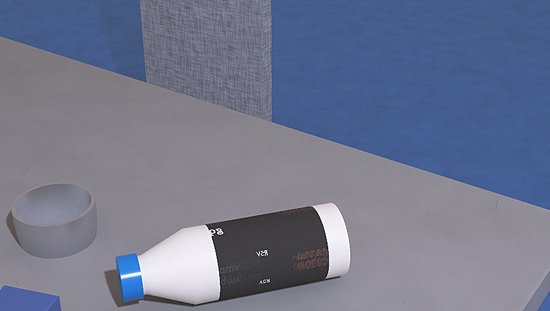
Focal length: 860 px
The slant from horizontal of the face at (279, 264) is 75°.
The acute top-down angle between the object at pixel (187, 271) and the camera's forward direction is 73°.
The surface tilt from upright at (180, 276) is 21°.
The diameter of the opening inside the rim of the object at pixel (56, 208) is 54 mm.
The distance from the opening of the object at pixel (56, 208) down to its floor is 26 mm.
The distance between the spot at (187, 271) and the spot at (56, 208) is 166 mm.
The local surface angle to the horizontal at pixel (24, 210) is 87°.
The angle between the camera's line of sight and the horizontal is 30°.
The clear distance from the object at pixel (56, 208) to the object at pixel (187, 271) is 61 mm.
